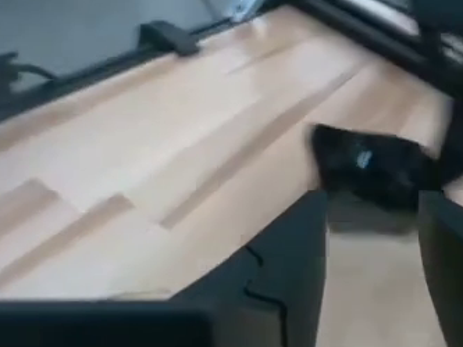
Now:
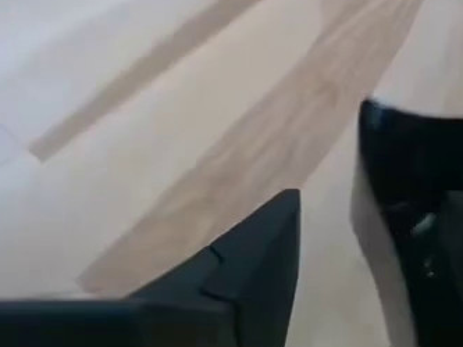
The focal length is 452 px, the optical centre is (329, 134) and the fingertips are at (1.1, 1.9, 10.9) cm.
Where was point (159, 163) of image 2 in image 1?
[236, 228]
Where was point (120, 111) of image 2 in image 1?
[210, 200]
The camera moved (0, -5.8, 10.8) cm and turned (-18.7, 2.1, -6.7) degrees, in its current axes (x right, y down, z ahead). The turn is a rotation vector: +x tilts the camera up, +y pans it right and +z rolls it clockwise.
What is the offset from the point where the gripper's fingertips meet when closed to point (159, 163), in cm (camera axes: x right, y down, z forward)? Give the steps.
Same point in image 1: (236, 228)
Lens distortion: small
Corrected for the turn = (236, 228) rotated by (18.7, -2.1, 6.7) degrees = (218, 67)
Parallax in y = 67 - 163 = -96 px
Pixels from centre = 67 - 134 = -67 px
Depth = (focal length * move down - pixels from centre * move ahead) / parallax = (452 * (-5.8) - (-67) * 10.8) / (-96) = (-2621.6 - (-723.6)) / (-96) = -1898 / (-96) = 19.8 cm
Right of the camera = (x - centre x) * depth / focal length = (159 - 329) * 19.8 / 452 = -7.4 cm
Down from the camera = (y - centre y) * depth / focal length = (163 - 134) * 19.8 / 452 = 1.3 cm
From the fingertips = (right, down, depth) - fingertips = (-7.4, 1.3, 19.8) - (1.1, 1.9, 10.9) = (-8.5, -0.6, 8.9) cm
If I closed now, would that point be between the fingertips? no
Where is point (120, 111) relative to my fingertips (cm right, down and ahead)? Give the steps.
Same point in image 1: (210, 200)
Lens distortion: small
Corrected for the turn = (210, 200) rotated by (18.7, -2.1, 6.7) degrees = (192, 36)
Parallax in y = 36 - 111 = -75 px
Pixels from centre = 36 - 134 = -98 px
Depth = (focal length * move down - pixels from centre * move ahead) / parallax = (452 * (-5.8) - (-98) * 10.8) / (-75) = (-2621.6 - (-1058.4)) / (-75) = -1563.2 / (-75) = 20.8 cm
Right of the camera = (x - centre x) * depth / focal length = (120 - 329) * 20.8 / 452 = -9.6 cm
Down from the camera = (y - centre y) * depth / focal length = (111 - 134) * 20.8 / 452 = -1.1 cm
From the fingertips = (right, down, depth) - fingertips = (-9.6, -1.1, 20.8) - (1.1, 1.9, 10.9) = (-10.7, -3.0, 9.9) cm
If I closed now, would that point be between the fingertips? no
